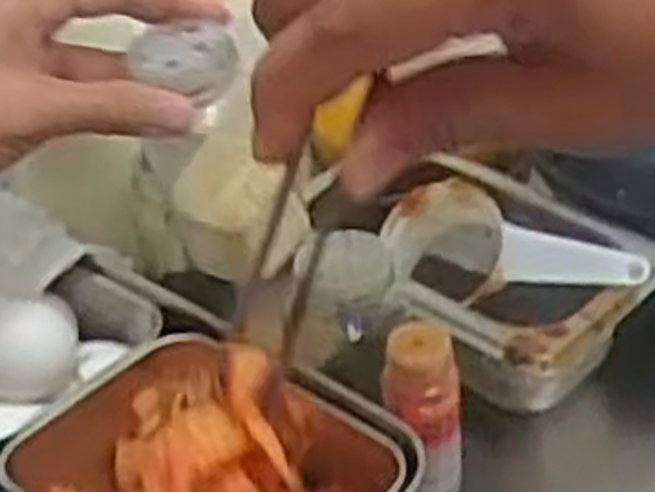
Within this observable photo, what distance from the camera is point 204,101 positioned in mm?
487

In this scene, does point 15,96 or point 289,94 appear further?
point 15,96

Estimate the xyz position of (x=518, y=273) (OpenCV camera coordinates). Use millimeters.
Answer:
(82, 12, 552)

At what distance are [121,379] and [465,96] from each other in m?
0.32

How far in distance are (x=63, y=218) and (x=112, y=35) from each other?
0.11 meters

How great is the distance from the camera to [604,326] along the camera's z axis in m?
0.54

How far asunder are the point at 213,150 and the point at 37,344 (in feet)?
0.39

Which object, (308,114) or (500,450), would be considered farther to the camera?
(500,450)

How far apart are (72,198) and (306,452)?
0.16 m

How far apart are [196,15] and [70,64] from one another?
50 mm

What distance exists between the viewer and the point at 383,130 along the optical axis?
0.26 meters

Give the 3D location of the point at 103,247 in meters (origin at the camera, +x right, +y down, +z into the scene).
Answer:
(-0.101, 0.001, 0.595)

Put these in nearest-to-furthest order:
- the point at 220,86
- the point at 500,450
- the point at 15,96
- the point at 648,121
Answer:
the point at 648,121, the point at 15,96, the point at 220,86, the point at 500,450

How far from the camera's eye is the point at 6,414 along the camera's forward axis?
54.7 centimetres

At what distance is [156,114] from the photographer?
0.47 metres

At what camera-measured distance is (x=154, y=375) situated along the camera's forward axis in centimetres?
54.7

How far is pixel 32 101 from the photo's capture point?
45.1cm

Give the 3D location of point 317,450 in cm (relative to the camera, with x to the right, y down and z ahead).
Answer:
(-0.4, 8.2, 51.9)

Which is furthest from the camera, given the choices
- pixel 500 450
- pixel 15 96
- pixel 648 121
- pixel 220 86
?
pixel 500 450

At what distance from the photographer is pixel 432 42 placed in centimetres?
23.9

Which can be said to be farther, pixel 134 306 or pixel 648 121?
pixel 134 306

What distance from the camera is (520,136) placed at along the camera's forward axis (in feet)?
0.85

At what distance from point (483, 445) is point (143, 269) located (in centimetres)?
17.5
